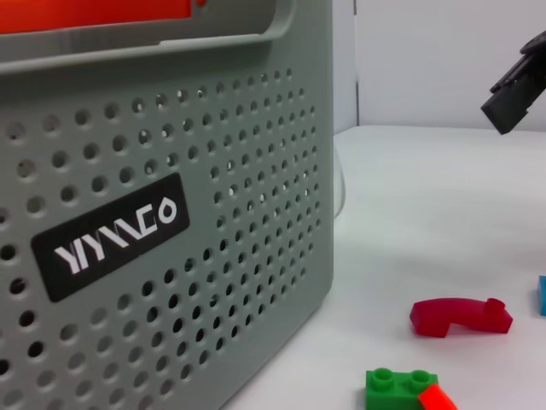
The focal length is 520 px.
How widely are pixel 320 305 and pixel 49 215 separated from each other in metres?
0.200

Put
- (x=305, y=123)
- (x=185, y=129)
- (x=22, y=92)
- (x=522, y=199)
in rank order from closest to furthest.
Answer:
(x=22, y=92), (x=185, y=129), (x=305, y=123), (x=522, y=199)

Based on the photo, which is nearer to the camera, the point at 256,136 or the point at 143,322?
the point at 143,322

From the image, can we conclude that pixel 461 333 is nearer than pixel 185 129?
No

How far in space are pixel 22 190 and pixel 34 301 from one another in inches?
1.25

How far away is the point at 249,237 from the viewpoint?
8.89 inches

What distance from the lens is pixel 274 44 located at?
22.2cm

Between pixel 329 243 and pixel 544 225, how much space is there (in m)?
0.204

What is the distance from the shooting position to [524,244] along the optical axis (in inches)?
14.71

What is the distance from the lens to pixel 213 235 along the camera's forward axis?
0.205m

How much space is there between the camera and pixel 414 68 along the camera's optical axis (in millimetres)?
767

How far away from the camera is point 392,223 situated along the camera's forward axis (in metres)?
0.430

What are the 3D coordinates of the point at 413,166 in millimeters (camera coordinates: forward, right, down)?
(582, 163, -46)

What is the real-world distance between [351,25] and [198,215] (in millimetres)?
665

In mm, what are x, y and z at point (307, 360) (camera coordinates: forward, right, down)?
(267, 20, 78)

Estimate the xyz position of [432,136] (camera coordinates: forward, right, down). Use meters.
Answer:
(0.715, 0.225, -0.099)

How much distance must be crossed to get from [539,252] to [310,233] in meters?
0.185

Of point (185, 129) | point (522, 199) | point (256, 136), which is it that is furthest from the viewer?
point (522, 199)

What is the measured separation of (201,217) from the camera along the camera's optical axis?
0.649 feet

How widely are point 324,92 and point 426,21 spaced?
54.7cm

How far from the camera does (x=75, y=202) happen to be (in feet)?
0.503

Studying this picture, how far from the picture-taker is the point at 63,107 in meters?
0.146

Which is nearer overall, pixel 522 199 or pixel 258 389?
pixel 258 389
